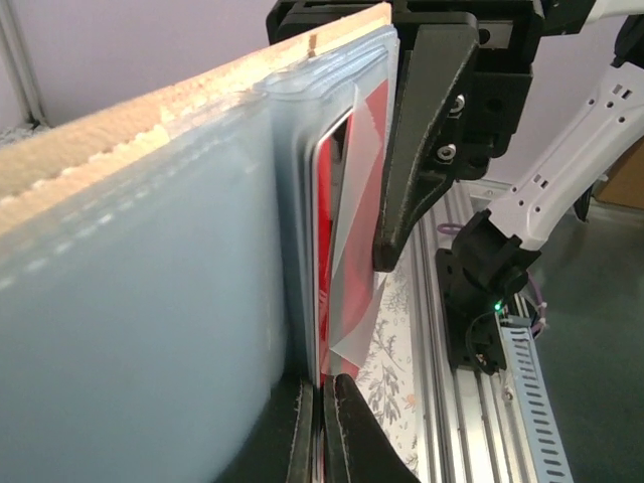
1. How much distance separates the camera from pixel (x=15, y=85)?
Close to 740 millimetres.
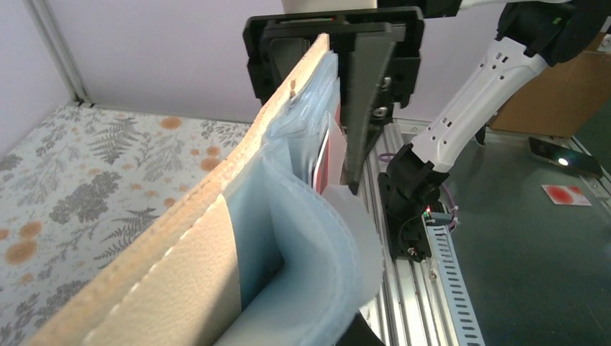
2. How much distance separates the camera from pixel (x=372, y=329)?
Close to 451 millimetres.
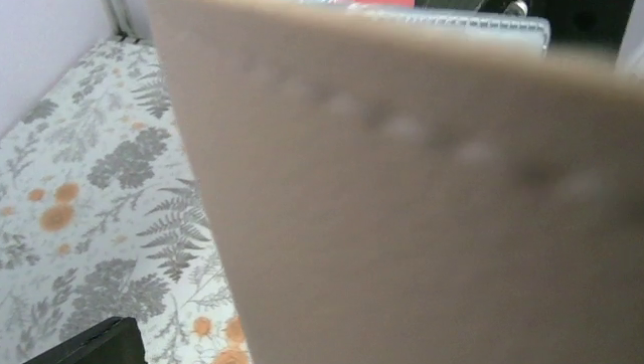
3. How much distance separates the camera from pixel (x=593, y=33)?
Close to 134 millimetres.
